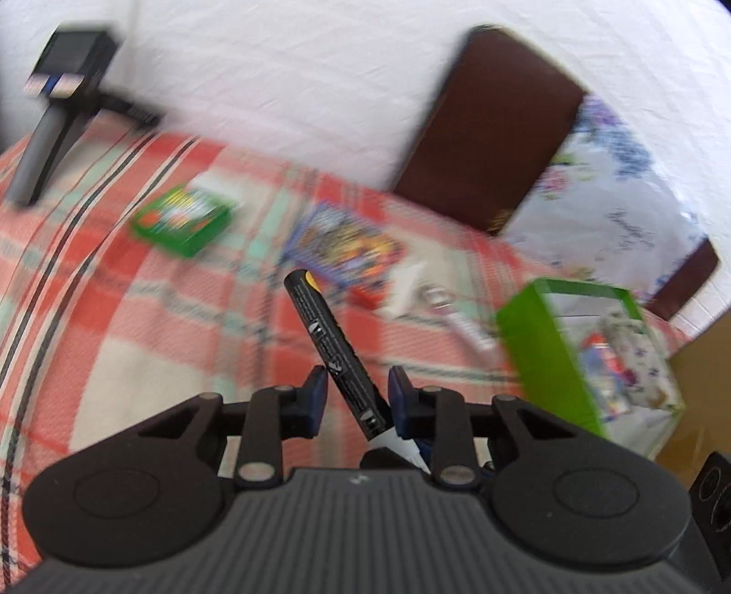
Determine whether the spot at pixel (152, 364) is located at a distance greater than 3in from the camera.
yes
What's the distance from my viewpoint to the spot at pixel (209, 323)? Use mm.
approximately 216mm
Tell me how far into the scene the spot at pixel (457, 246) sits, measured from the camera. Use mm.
approximately 395mm
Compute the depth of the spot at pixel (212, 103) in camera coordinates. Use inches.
approximately 13.1in
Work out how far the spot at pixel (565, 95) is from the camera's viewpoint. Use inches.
approximately 11.6in
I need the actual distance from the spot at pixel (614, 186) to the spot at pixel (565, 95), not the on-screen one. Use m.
approximately 0.169m
